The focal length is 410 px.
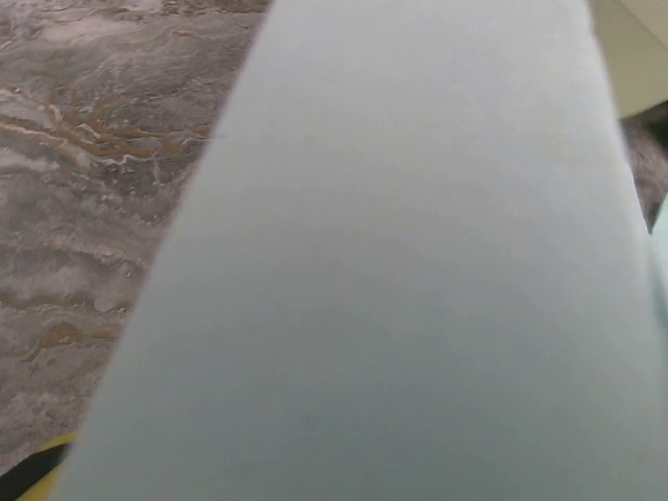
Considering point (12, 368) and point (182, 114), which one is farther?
point (182, 114)

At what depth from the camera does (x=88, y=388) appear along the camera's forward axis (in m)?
0.116

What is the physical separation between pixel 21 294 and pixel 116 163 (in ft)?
0.185

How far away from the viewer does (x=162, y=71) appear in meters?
0.180

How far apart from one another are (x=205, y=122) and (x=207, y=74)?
1.16 inches

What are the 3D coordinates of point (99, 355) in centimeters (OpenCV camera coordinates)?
(-7.1, 3.1, 12.1)

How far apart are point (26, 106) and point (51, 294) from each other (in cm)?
8.3

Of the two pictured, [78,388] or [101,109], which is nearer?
[78,388]

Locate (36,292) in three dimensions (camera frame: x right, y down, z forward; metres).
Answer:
(-0.094, 0.013, 0.126)

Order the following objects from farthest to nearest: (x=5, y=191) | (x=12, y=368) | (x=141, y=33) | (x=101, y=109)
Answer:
(x=141, y=33)
(x=101, y=109)
(x=5, y=191)
(x=12, y=368)

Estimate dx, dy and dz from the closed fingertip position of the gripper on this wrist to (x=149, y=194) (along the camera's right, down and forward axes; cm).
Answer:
(-7.1, -5.6, 5.7)

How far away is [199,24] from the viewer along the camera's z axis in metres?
0.199

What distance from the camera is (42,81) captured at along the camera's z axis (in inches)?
6.48

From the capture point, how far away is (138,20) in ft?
0.631

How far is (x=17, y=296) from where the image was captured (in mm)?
124

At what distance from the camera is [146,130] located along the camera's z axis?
0.534 ft

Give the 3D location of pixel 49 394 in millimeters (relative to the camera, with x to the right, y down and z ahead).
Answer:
(-81, 40, 114)

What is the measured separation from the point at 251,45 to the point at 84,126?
8.6 cm

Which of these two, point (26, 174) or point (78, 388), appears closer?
point (78, 388)

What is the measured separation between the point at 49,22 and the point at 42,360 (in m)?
0.154

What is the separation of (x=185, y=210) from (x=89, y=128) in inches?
2.13

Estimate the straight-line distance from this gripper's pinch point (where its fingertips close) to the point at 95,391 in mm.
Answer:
75

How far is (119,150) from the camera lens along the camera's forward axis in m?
0.156

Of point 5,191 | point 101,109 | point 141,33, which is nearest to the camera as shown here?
point 5,191

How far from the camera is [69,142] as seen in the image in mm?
154
